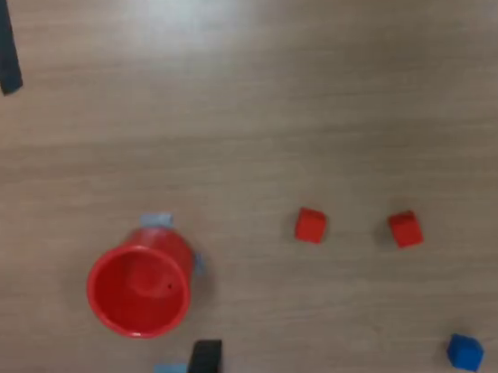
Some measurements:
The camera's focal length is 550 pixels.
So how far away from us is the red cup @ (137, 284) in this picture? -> 58.3 cm
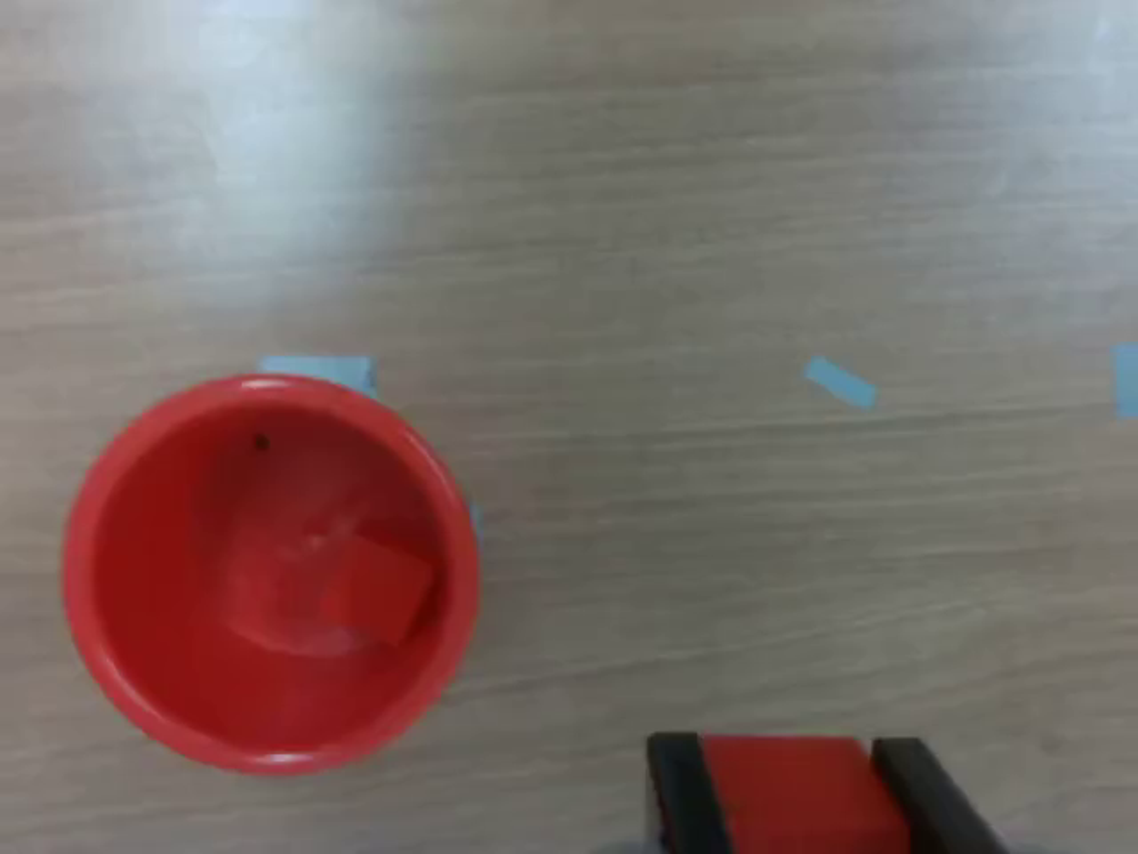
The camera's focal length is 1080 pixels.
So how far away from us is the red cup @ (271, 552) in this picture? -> 32.3 cm
